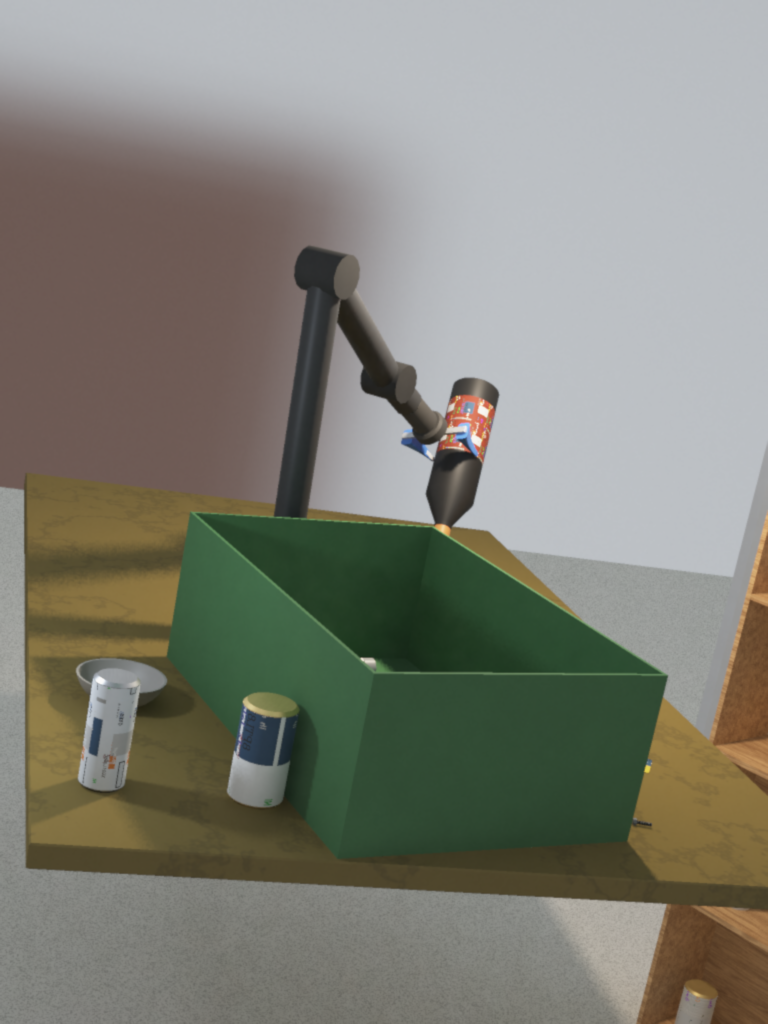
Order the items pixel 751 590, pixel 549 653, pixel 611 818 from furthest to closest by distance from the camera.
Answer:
pixel 751 590 → pixel 549 653 → pixel 611 818

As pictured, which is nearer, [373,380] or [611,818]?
[611,818]

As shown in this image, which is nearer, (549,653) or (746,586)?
(549,653)

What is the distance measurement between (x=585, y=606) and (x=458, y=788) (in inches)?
174.34

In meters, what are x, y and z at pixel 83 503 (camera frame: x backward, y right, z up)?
(-2.866, -0.584, 0.017)

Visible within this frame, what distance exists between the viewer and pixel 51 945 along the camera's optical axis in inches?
114.11

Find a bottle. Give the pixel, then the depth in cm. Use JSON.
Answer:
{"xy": [455, 457], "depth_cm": 261.2}

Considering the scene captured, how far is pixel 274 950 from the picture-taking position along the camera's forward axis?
9.958ft

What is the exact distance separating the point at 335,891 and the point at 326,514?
2.847 feet

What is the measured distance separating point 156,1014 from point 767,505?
2.111m

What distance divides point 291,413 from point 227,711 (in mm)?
489

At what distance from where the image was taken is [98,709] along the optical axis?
1652mm

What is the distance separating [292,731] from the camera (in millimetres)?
1704

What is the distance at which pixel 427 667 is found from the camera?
89.05 inches

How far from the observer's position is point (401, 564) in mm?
2267

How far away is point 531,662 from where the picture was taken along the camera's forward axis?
2.016 m

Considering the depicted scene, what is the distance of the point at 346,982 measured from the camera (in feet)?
9.743

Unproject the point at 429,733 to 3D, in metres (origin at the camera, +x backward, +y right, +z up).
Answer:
(-1.635, 0.050, -0.245)
